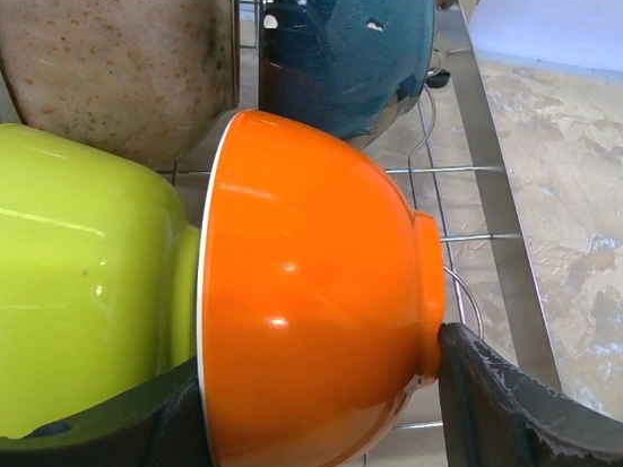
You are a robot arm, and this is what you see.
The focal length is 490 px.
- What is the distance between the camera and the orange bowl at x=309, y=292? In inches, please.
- 4.1 inches
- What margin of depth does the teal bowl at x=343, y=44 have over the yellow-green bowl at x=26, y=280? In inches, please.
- 1.9 inches
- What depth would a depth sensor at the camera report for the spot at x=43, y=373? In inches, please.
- 4.5 inches
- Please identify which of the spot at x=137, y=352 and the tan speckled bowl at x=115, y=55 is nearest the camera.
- the spot at x=137, y=352
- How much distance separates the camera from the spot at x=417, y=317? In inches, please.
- 4.6 inches
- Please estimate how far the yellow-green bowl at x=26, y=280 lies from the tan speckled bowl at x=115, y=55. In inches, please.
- 3.1 inches
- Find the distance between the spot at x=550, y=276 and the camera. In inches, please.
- 10.5 inches
